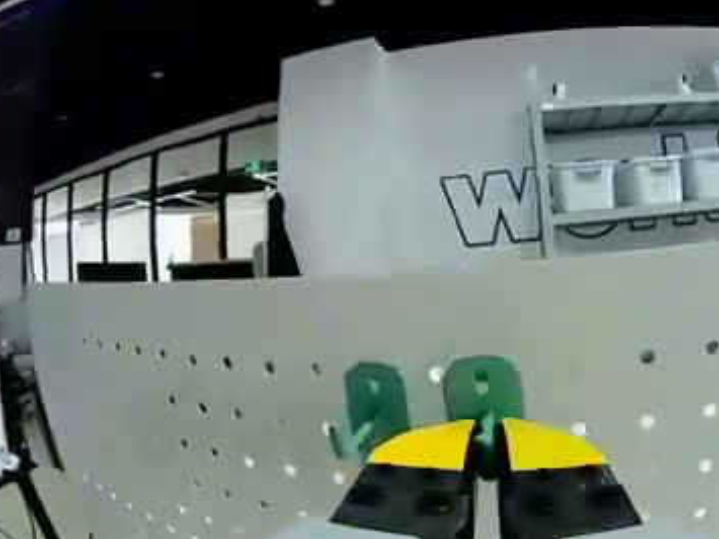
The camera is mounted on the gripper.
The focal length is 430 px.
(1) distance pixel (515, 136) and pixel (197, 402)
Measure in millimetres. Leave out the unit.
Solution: 2534
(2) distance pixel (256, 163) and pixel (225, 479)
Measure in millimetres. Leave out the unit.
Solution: 3731
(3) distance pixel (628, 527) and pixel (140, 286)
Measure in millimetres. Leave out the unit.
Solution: 241
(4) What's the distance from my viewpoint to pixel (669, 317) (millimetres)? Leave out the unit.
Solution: 118
